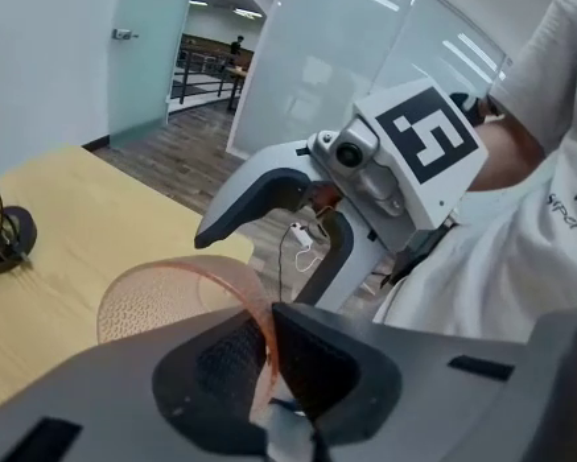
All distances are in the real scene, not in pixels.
Q1. Between the point at (353, 239) and the point at (197, 73), what's the distance?
A1. 3.94 m

Q2. Give me the range from the camera to the point at (336, 155).
A2. 0.12 m

Q3. Where along the depth axis is the point at (366, 218), counting from the camera?
A3. 0.13 m

Q4. In this image, which is closer: the point at (251, 73) or the point at (353, 239)?
A4. the point at (353, 239)

Q5. Say the depth of the point at (197, 73).
A5. 2.55 m

Q6. For this image, determine the depth of the point at (223, 104).
A6. 3.34 m

Q7. The point at (336, 155) and the point at (223, 104): distance?
A7. 4.25 m

Q8. Work out how far the point at (193, 144) is from the camera's viewpoint.
A8. 1.95 m

